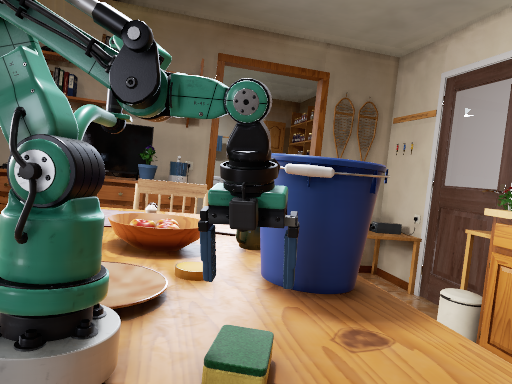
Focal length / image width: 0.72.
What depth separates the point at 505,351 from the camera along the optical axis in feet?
6.184

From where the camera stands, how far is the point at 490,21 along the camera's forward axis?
9.524 ft

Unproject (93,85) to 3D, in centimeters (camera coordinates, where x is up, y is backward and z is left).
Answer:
(96.0, -335.4, 146.5)

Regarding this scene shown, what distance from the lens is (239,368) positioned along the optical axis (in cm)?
36.7

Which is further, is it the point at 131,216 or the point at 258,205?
the point at 131,216

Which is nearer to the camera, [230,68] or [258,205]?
[258,205]

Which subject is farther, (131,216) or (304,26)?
(304,26)

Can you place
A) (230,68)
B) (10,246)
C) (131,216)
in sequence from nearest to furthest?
(10,246), (131,216), (230,68)

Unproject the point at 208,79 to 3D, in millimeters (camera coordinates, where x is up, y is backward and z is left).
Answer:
(103, -342, 44)

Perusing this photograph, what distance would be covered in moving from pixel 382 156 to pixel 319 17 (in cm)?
163.4

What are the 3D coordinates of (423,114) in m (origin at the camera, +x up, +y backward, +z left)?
(0.741, -3.559, -1.602)

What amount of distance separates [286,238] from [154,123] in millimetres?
3348

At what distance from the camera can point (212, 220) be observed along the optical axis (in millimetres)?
376

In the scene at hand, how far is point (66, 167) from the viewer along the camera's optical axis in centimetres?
34.3

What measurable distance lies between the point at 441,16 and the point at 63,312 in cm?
349.1

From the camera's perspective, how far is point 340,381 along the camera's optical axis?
0.418m

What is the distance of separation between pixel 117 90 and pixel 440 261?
11.244ft

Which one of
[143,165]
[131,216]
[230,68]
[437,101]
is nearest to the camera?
[131,216]

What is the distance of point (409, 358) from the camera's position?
0.493 m

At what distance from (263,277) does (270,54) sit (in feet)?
10.836

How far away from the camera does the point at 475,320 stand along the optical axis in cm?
215.8

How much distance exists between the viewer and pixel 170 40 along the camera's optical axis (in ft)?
11.414

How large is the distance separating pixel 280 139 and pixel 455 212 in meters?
3.928
